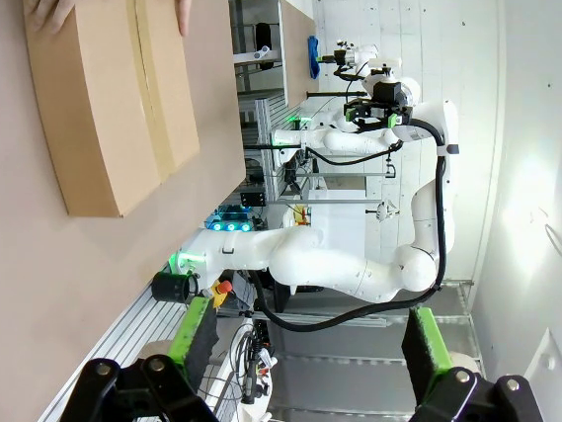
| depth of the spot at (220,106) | 94.8 cm |
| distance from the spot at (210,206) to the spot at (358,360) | 298.2 cm |
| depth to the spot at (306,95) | 219.2 cm |
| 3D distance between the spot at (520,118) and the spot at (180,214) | 313.4 cm |
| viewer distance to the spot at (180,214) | 76.9 cm |
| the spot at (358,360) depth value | 331.1 cm |
